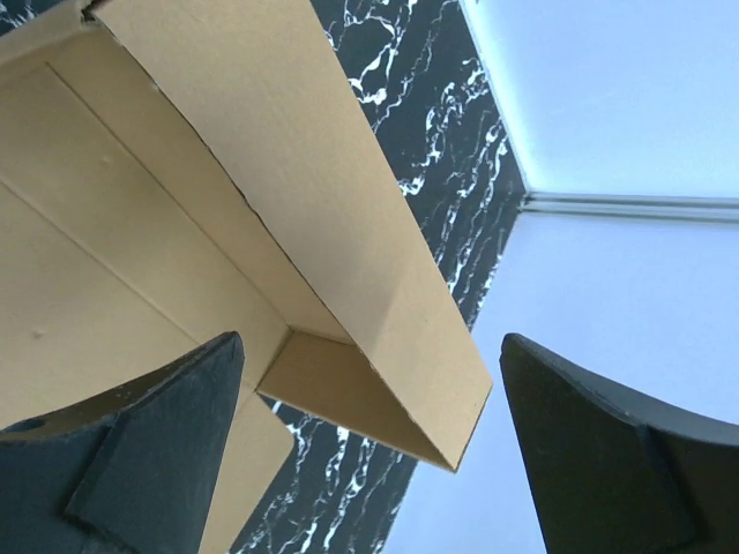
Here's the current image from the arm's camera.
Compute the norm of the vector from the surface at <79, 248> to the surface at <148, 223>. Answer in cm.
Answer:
4.2
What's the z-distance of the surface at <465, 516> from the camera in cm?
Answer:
59.0
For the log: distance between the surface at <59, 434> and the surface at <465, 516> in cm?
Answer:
61.9
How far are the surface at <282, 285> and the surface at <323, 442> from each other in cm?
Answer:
19.5
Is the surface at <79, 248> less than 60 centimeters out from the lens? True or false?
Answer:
true
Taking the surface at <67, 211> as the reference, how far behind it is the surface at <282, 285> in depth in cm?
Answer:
7.8
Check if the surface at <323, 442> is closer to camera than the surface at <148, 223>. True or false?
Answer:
false
